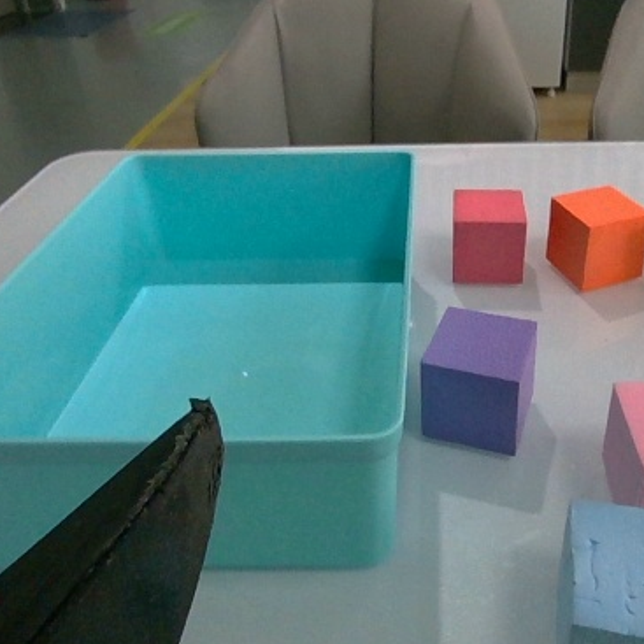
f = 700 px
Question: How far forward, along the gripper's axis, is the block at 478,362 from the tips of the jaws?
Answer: about 0.24 m

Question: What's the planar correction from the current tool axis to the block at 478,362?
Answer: 0.02 m to the right, 0.19 m down

